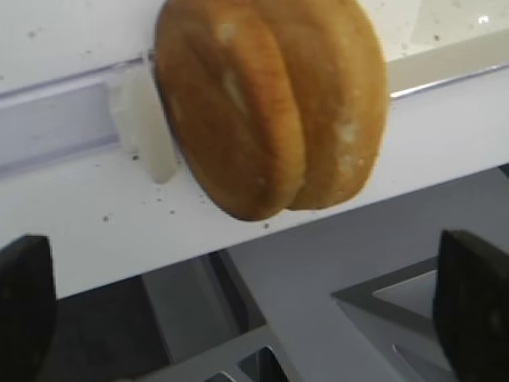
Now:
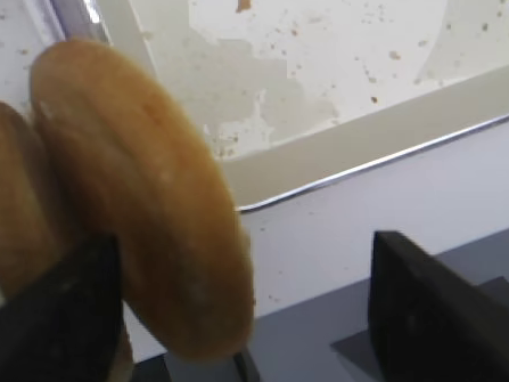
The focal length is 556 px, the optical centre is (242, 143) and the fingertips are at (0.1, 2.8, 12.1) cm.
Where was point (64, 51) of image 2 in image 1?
out of view
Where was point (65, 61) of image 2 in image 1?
out of view
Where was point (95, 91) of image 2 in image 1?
out of view
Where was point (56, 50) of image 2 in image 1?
out of view
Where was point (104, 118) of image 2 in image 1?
out of view
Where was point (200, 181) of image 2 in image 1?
[368, 47]
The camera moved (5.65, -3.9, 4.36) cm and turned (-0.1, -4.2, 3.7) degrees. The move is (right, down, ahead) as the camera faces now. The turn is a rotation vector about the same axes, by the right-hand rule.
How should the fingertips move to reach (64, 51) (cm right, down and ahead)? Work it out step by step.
Match in image 1: out of view, so can't triangulate
Depth by eye ≈ 13.6 cm
Right of the camera = (x - centre x) · depth / focal length = (64 - 242) · 13.6 / 556 = -4.4 cm
Down from the camera = (y - centre y) · depth / focal length = (51 - 143) · 13.6 / 556 = -2.3 cm
Offset = (right, down, depth) - fingertips = (-4.4, -2.3, 13.6) - (0.1, 2.8, 12.1) = (-4.5, -5.1, 1.5) cm
If I closed now, would that point be between the fingertips? no
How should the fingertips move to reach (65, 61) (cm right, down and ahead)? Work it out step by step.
Match in image 1: out of view, so can't triangulate
Depth by eye ≈ 13.3 cm
Right of the camera = (x - centre x) · depth / focal length = (65 - 242) · 13.3 / 556 = -4.2 cm
Down from the camera = (y - centre y) · depth / focal length = (61 - 143) · 13.3 / 556 = -2.0 cm
Offset = (right, down, depth) - fingertips = (-4.2, -2.0, 13.3) - (0.1, 2.8, 12.1) = (-4.3, -4.8, 1.2) cm
If I closed now, would that point be between the fingertips? no
